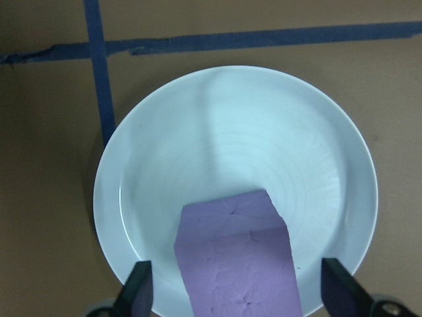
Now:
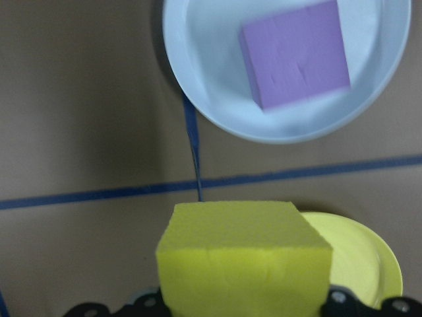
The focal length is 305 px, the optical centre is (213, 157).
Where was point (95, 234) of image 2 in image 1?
out of view
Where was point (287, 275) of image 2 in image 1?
moved
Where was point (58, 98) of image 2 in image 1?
out of view
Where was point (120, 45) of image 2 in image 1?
[40, 193]
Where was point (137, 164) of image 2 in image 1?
out of view
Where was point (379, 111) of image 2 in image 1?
hidden
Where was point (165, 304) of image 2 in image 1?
on the gripper
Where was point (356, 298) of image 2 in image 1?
on the gripper
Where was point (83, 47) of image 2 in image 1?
out of view
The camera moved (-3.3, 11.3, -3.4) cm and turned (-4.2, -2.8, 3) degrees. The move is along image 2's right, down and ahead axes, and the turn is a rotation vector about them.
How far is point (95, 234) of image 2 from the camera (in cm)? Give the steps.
In image 1: out of view, so can't triangulate
Estimated depth ~ 31.4 cm
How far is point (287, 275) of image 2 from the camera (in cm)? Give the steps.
In image 1: it moved, so can't triangulate
Estimated depth ~ 10.6 cm
